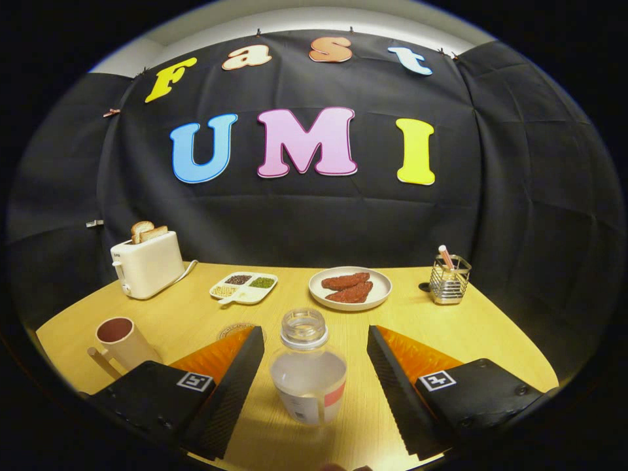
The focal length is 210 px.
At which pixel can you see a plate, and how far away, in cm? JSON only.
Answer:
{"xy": [350, 288], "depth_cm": 47.2}

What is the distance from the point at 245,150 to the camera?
688 millimetres

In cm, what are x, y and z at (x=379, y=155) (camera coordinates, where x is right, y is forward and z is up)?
(22.2, 67.2, 32.0)

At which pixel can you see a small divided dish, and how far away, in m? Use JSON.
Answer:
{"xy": [244, 286], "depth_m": 0.483}

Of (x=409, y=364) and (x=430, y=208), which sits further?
(x=430, y=208)

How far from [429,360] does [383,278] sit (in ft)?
1.381

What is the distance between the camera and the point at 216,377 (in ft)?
0.235

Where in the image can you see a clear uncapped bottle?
[308, 372]

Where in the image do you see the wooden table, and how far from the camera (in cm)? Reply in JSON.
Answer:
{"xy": [485, 326], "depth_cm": 26.5}

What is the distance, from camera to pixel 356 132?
0.659m

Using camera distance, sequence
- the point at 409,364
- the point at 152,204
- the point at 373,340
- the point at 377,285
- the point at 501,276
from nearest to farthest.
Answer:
the point at 409,364 → the point at 373,340 → the point at 377,285 → the point at 501,276 → the point at 152,204

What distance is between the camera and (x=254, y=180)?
0.709m

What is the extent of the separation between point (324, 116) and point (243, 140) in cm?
30.6

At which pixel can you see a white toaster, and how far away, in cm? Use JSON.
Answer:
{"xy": [147, 263], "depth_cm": 43.6}

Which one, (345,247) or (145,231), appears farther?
(345,247)

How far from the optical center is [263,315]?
0.371 meters

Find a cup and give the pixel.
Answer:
(122,341)

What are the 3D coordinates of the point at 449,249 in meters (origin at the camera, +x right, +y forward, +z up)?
(0.532, 0.726, -0.058)

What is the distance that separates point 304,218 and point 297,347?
0.632m

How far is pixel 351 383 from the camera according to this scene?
20.5cm

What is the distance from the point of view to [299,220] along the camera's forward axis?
731 millimetres

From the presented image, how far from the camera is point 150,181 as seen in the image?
72.2 centimetres

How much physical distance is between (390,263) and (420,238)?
158 millimetres
